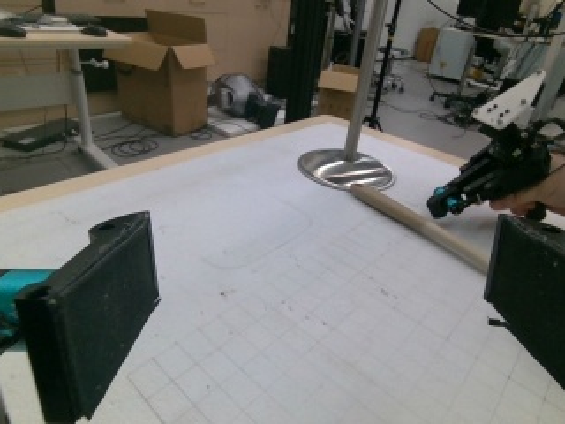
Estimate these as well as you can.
- depth order the surface at (128,320) vs the surface at (15,145) - farther: surface at (15,145)
- 3D distance between the surface at (170,119) and the surface at (55,175) (inches): 28.9
- real distance the surface at (339,272) to the surface at (128,320) (inches): 12.2
- Euclidean distance the surface at (214,311) to the surface at (15,145) (inches): 87.1
- deeper of the surface at (339,272) and the surface at (214,311): surface at (339,272)
- viewer distance to the surface at (170,119) (inches): 90.3
- closer: the surface at (486,228) or the surface at (55,175): surface at (486,228)
